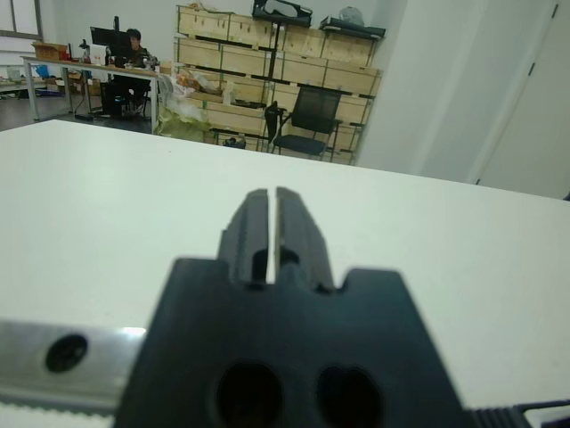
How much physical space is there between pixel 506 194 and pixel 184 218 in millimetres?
685

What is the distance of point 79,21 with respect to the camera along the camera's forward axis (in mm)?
3009

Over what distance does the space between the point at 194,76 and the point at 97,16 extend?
1.528 m

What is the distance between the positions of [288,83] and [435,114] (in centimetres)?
144.3

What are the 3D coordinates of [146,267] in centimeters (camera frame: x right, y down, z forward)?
(-10.2, 4.3, 21.8)

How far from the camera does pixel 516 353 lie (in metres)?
0.193

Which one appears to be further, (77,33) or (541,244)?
(77,33)

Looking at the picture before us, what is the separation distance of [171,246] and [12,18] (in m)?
4.932

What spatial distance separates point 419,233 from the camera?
34.9cm

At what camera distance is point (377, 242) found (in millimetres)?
313

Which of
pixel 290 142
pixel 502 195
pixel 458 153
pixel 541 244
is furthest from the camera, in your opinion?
pixel 290 142

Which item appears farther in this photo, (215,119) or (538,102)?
(215,119)

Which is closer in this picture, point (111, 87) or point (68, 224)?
point (68, 224)

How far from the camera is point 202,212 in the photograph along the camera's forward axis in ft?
1.026

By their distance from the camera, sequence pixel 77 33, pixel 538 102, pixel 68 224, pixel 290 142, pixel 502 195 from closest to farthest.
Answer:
pixel 68 224, pixel 502 195, pixel 538 102, pixel 290 142, pixel 77 33

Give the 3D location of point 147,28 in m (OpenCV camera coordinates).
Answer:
(-1.388, -2.124, 2.971)

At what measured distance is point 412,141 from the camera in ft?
7.690

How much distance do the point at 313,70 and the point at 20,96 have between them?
11.966 feet

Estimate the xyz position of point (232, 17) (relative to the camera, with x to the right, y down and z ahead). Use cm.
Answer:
(-36.5, -194.2, 256.7)

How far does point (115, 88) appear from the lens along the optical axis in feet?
10.076

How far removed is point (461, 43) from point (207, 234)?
105.25 inches

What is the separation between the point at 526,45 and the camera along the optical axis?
1.726 meters

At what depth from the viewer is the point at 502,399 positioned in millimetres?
159
